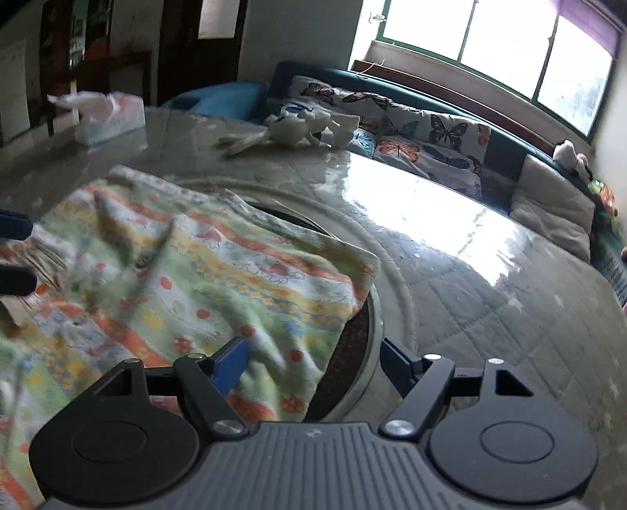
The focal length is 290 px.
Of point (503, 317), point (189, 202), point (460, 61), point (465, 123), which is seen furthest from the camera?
point (460, 61)

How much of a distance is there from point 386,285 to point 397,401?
0.098 meters

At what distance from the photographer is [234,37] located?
1.492m

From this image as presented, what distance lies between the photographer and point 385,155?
4.213 feet

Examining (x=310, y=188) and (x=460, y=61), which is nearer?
(x=310, y=188)

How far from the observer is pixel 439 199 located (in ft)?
1.220

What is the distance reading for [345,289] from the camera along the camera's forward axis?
0.204 meters

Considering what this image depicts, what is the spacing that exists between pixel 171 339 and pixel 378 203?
261 mm

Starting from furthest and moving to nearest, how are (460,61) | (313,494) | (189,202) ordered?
(460,61) → (189,202) → (313,494)

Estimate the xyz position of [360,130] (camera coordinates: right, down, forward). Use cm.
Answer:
(24.3, -72.5, 136.1)

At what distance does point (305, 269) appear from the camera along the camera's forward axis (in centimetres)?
22.1

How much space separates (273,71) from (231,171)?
5.746 feet

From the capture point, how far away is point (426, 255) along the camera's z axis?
269 mm

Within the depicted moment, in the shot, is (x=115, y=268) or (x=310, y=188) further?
(x=310, y=188)

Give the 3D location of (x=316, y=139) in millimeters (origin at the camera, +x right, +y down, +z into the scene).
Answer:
(5, -203, 415)

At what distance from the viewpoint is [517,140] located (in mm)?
1238

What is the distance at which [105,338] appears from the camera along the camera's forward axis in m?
0.142

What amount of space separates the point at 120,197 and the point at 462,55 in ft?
8.320

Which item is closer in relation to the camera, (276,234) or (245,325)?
(245,325)

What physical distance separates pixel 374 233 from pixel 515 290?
0.170m

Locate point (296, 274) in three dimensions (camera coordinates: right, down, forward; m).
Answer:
(-0.013, 0.002, 0.216)

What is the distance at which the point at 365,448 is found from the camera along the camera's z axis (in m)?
0.046

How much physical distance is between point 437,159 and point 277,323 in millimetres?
1424
